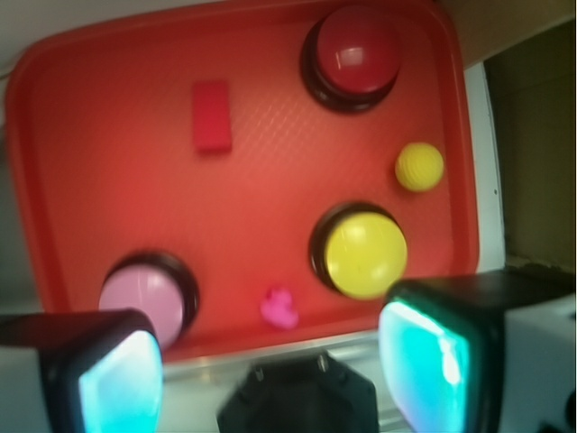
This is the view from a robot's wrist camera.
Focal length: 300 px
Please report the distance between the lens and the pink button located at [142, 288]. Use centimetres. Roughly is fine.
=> 23 cm from the camera.
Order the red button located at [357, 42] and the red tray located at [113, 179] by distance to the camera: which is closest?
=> The nearer one is the red button.
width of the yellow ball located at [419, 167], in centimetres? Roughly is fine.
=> I'd put it at 4 cm.
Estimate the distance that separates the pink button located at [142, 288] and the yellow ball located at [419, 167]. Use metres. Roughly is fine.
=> Approximately 0.24 m.
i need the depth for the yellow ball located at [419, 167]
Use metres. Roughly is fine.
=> 0.23 m.
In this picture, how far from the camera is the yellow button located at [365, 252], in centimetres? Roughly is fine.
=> 24 cm.
